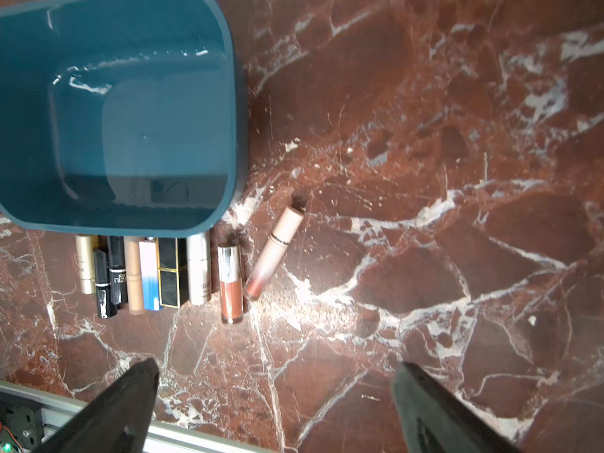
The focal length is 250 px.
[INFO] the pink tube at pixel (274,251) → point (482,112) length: 195mm.
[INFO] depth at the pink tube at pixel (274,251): 233mm.
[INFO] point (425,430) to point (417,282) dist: 169mm.
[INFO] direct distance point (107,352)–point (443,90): 441mm.
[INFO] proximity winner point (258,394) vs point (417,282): Point (417,282).
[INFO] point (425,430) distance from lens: 84mm.
